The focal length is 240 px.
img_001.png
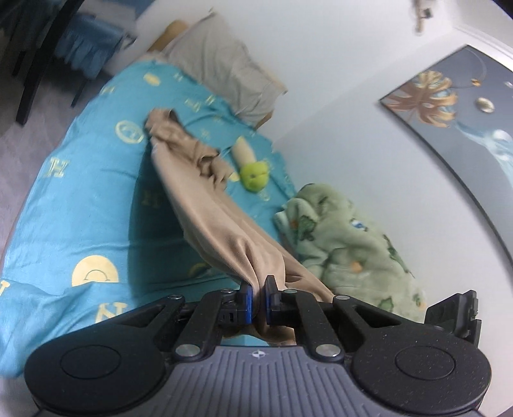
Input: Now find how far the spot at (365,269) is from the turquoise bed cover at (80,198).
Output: 29.9 inches
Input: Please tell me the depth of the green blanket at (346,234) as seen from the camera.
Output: 28.4 inches
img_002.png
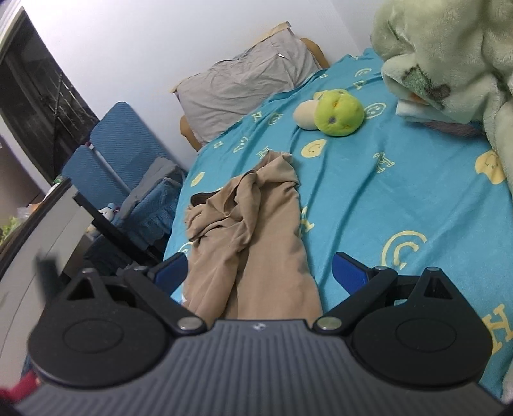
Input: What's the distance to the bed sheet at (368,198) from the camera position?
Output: 13.5 inches
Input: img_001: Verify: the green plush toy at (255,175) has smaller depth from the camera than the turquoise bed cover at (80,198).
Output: no
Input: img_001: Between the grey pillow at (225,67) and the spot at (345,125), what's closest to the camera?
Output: the grey pillow at (225,67)
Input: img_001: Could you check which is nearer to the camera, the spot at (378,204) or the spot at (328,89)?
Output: the spot at (378,204)
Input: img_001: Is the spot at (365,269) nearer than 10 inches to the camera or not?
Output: no
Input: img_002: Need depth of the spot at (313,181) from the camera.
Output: 17.2 inches
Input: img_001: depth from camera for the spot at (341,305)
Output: 3.5 inches
